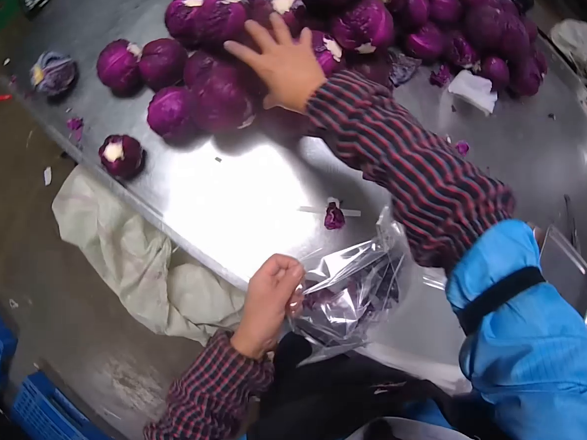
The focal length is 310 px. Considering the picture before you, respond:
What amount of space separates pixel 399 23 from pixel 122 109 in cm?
65.2

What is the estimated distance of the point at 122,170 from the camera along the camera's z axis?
1.658 feet

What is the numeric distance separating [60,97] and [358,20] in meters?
0.724

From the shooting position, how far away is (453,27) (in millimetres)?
513

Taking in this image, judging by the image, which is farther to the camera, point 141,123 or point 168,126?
point 141,123

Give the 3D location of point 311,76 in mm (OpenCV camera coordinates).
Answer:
(25, -175, 344)

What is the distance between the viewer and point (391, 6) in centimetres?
45.3

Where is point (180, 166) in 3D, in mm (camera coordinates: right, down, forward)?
(-224, -106, 572)

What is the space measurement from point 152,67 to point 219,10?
18.2 centimetres

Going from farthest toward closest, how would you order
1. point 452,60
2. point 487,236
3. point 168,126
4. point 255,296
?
point 452,60, point 168,126, point 255,296, point 487,236

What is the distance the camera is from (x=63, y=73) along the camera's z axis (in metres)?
0.506

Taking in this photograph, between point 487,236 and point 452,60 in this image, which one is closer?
point 487,236

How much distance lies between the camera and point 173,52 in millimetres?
502

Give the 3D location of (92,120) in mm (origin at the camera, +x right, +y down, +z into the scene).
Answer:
(-467, -231, 572)

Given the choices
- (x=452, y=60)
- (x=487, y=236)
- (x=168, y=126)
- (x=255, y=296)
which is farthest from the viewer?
(x=452, y=60)

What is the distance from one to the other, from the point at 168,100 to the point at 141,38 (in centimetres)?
32.0

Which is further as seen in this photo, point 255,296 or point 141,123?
point 141,123

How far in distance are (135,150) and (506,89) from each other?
0.895 metres

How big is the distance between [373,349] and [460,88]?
58.2 centimetres

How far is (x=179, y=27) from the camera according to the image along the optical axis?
0.501 meters

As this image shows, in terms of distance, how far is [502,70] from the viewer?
55.7 cm

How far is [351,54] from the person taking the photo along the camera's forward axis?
48.4 cm

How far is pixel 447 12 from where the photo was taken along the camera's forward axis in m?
0.489
